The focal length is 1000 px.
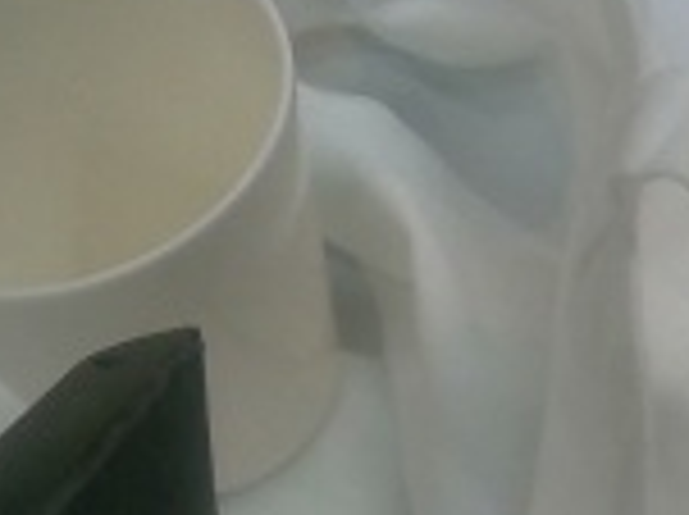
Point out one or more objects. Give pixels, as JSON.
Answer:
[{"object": "cup", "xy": [61, 175]}]

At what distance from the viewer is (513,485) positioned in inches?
7.88

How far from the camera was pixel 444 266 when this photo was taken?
0.734 feet

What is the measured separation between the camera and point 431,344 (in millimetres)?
215

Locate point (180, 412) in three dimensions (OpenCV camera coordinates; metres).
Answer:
(-0.014, 0.014, 0.088)

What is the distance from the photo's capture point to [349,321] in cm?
24.5

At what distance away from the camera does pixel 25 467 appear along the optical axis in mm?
73

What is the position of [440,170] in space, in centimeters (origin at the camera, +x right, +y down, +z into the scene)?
(2.4, -2.1, 24.5)

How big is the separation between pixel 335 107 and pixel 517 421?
0.300 feet

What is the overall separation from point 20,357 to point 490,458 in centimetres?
9.3

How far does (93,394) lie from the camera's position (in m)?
0.083

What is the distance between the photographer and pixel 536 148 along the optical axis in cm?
24.2

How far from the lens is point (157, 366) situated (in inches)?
3.45
